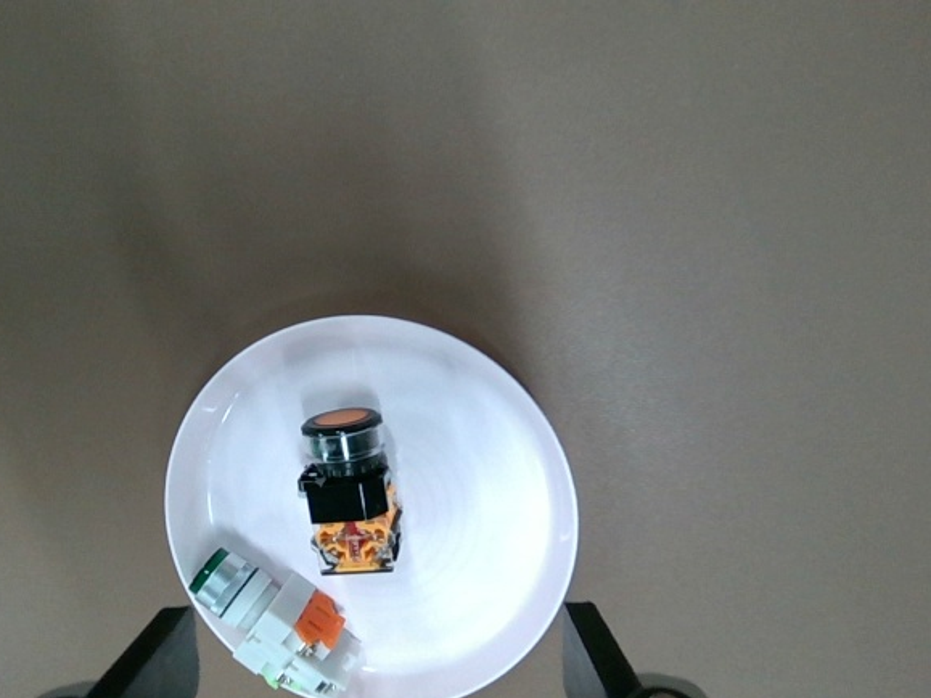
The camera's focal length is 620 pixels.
**Question:** Side offset from my fingertips to the pale plate @ (475, 591)?
**Answer:** Right by 3.7 centimeters.

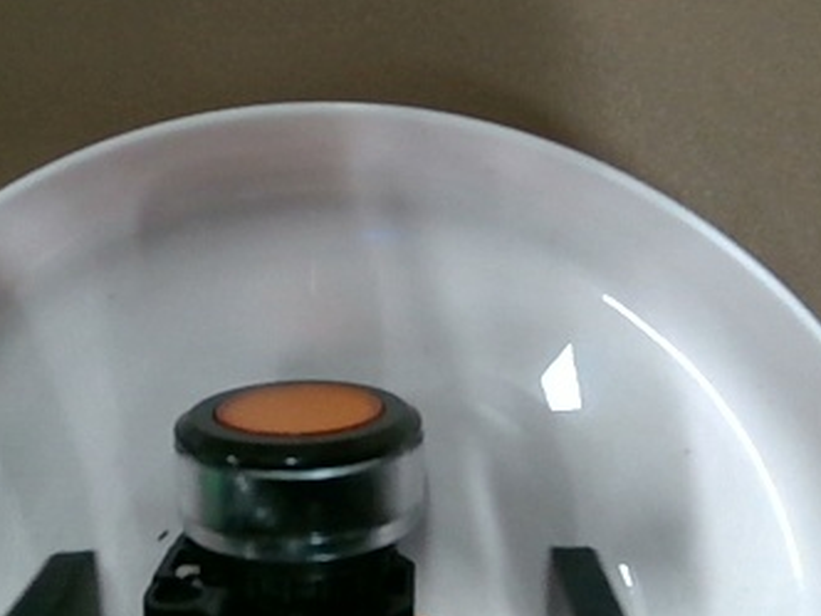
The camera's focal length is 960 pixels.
**Question:** Side offset from my fingertips to the pale plate @ (631, 397)?
**Answer:** Right by 4.9 centimeters.

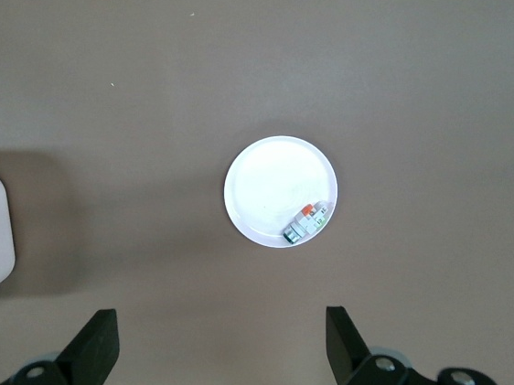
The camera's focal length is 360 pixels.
**Question:** Side offset from my fingertips to the plate @ (281, 175)?
**Answer:** Right by 7.4 centimeters.

